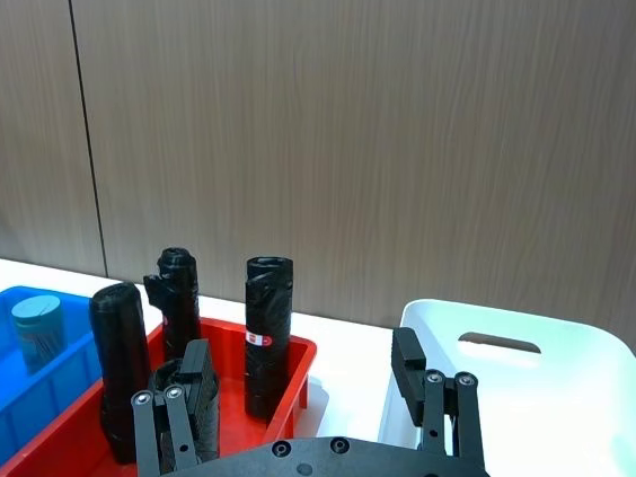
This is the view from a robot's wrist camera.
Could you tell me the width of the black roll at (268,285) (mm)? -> 41
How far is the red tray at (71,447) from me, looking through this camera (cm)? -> 36.4
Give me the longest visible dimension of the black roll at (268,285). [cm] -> 16.3
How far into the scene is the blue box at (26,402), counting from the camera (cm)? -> 39.1
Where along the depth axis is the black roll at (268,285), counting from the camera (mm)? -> 413
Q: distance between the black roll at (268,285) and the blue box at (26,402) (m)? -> 0.238
